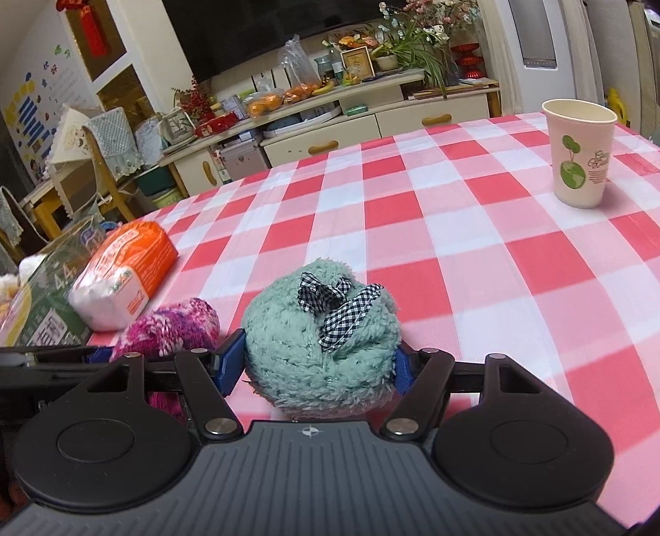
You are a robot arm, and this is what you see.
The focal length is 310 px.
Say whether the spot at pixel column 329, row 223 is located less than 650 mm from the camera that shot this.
yep
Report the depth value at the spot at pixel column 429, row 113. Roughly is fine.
1215 mm
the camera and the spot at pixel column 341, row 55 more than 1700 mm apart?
nope
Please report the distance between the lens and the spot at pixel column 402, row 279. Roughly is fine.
232 mm
